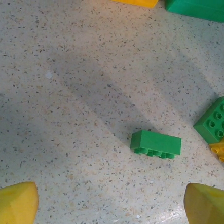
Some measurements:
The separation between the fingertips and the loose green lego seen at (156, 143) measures 0.128 meters.
